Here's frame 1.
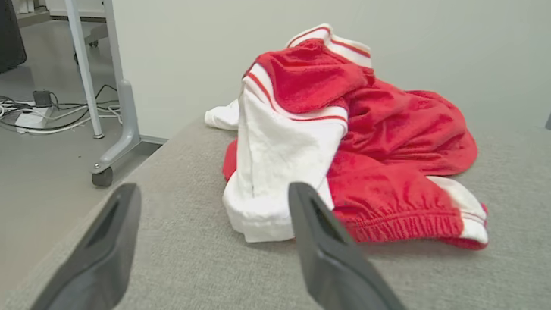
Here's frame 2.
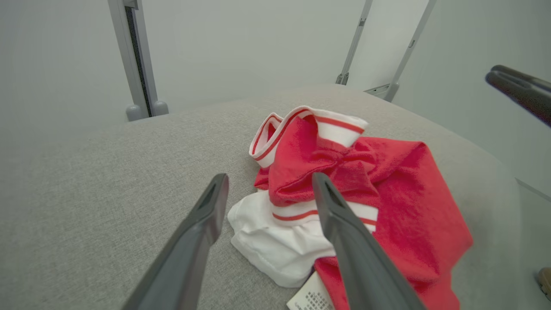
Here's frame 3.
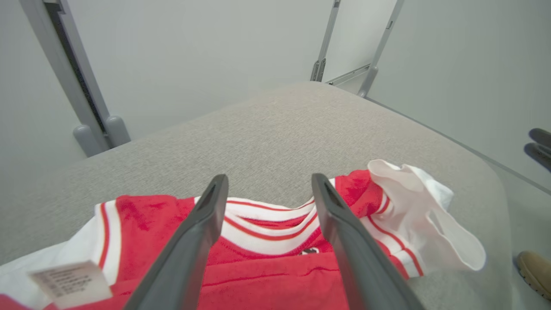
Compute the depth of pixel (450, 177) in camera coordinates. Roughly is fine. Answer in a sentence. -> From the look of it, pixel (450, 177) is 0.33 m from the camera.
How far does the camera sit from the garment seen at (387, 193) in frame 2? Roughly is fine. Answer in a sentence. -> The z-distance from the camera to the garment seen at (387, 193) in frame 2 is 0.18 m.
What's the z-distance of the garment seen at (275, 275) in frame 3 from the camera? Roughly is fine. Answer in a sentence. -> Looking through the camera, the garment seen at (275, 275) in frame 3 is about 0.14 m away.
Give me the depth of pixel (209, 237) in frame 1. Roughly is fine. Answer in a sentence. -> Pixel (209, 237) in frame 1 appears at a camera distance of 0.27 m.
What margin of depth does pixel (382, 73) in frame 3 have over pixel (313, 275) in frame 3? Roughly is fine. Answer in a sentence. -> Measured from the camera, pixel (382, 73) in frame 3 sits behind pixel (313, 275) in frame 3 by 0.96 m.
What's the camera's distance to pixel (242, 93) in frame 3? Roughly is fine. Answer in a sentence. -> Looking through the camera, pixel (242, 93) in frame 3 is about 0.84 m away.
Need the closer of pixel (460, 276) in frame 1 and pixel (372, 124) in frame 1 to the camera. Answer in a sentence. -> Between pixel (460, 276) in frame 1 and pixel (372, 124) in frame 1, the one closer to the camera is pixel (460, 276) in frame 1.
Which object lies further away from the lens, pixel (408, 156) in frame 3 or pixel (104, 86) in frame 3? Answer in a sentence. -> Looking at pixel (408, 156) in frame 3 and pixel (104, 86) in frame 3, the one further back is pixel (104, 86) in frame 3.
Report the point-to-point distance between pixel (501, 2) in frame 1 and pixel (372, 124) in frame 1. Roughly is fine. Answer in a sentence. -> Pixel (372, 124) in frame 1 lies at a distance from pixel (501, 2) in frame 1 of about 0.59 m.
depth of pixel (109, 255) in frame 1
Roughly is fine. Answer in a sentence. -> The distance between the lens and pixel (109, 255) in frame 1 is 0.08 m.
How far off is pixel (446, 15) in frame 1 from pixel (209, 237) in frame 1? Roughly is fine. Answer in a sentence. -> A string stretched from pixel (209, 237) in frame 1 to pixel (446, 15) in frame 1 would measure 0.70 m.
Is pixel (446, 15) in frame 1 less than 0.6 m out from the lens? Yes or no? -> no
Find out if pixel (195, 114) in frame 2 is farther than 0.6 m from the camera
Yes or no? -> no
